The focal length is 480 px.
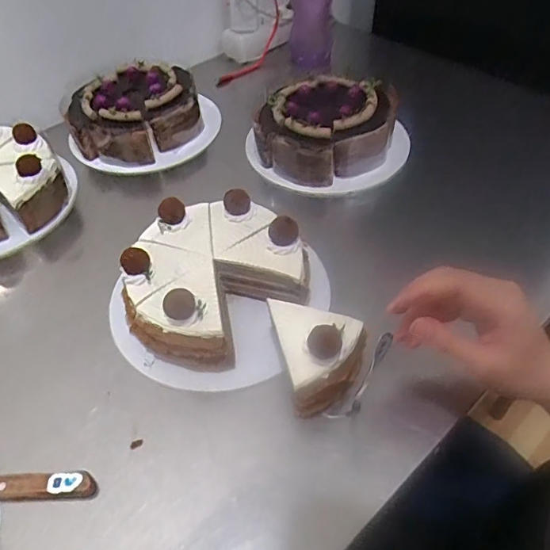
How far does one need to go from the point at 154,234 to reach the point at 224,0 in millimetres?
425

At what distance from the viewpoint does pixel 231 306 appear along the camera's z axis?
474 mm

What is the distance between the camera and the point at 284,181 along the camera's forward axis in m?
0.58

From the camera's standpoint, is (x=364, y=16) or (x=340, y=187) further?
(x=364, y=16)

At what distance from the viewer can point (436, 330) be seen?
0.33 m

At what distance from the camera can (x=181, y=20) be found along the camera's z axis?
80.3 cm

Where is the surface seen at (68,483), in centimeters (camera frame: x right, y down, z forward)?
(-15.3, 15.4, 35.5)

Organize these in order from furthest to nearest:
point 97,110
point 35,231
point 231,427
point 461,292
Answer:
1. point 97,110
2. point 35,231
3. point 231,427
4. point 461,292

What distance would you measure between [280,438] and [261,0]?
59.6 cm

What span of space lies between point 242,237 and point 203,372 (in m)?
0.13

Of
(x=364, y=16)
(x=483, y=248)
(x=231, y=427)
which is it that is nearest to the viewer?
(x=231, y=427)

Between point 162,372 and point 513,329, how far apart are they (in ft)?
0.92

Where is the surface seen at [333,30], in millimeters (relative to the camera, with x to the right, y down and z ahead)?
(94, -395, 776)

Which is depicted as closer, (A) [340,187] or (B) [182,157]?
(A) [340,187]

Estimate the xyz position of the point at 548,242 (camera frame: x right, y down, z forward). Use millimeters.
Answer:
(515, -61, 907)

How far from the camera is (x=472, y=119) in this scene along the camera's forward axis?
2.320ft

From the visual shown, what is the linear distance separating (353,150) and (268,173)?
106 millimetres

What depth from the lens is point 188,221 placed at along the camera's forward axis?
46.4 centimetres

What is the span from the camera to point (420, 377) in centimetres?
41.7

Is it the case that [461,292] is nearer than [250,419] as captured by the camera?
Yes

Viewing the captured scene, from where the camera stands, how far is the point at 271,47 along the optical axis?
79.7 centimetres

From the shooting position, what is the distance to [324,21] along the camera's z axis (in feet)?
2.47

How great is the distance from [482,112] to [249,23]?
0.37m
